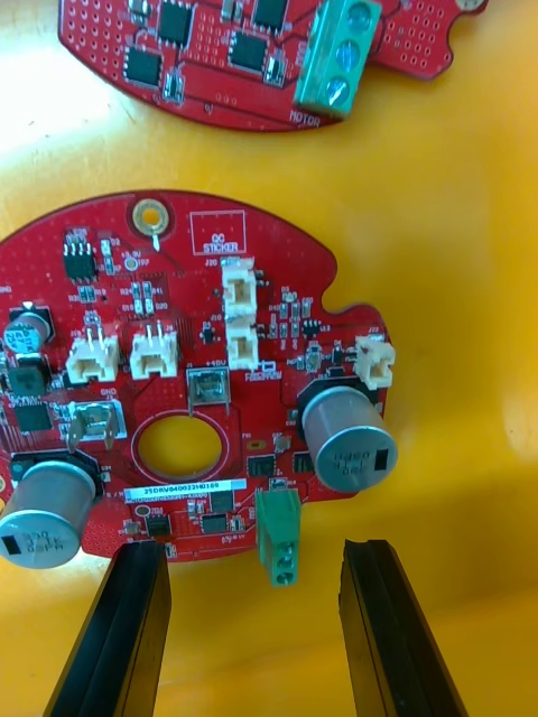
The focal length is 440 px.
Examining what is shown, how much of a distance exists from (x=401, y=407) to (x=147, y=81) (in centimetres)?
9.0

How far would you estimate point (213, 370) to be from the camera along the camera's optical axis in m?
0.089

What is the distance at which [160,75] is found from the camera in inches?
3.14

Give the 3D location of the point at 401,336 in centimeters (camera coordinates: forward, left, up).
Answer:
(10.4, -3.4, 0.3)

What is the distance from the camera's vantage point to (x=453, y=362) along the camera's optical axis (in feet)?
0.352

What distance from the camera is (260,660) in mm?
130

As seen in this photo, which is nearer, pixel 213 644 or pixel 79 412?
pixel 79 412

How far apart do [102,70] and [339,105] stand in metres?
0.043

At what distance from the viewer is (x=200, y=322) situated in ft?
0.278

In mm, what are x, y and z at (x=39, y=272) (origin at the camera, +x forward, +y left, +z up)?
(77, 39, 13)

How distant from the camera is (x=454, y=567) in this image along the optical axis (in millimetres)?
128

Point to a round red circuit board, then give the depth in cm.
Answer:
(189, 392), 9.1 cm

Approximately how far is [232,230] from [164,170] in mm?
22

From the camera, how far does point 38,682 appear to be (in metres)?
0.126

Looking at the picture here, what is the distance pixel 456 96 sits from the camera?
88mm

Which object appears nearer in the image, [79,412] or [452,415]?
[79,412]
